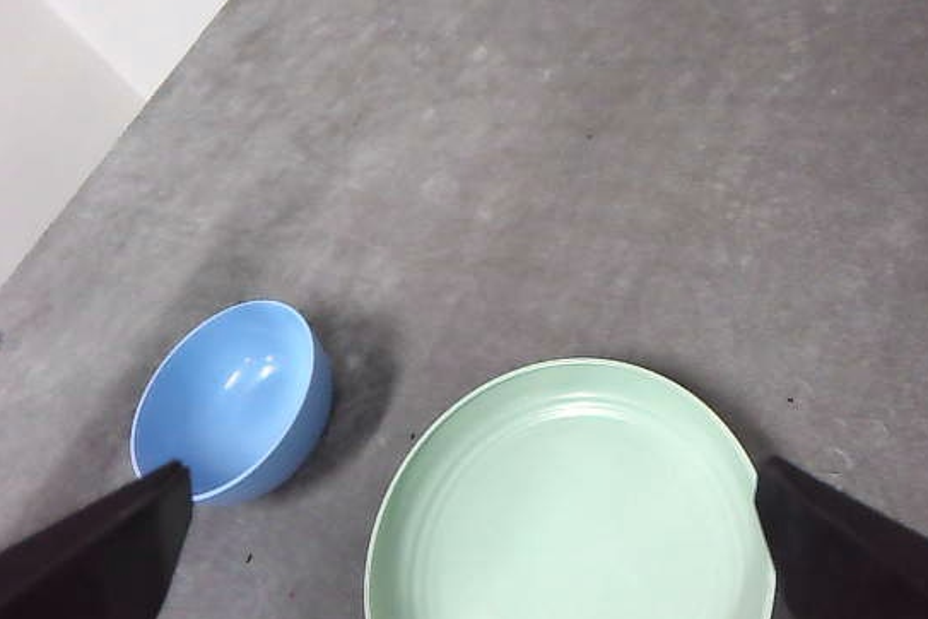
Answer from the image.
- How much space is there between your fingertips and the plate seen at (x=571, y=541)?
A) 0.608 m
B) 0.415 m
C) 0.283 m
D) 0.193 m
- C
